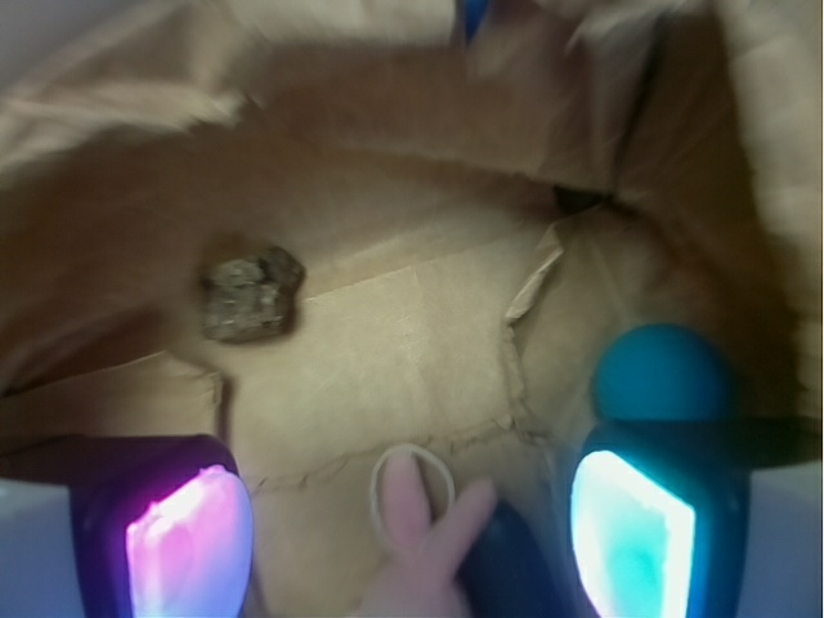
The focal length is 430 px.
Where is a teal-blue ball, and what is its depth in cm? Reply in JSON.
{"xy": [662, 372], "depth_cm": 12.2}
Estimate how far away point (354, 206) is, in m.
0.152
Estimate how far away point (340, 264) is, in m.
0.160
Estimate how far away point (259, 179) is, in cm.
13.0
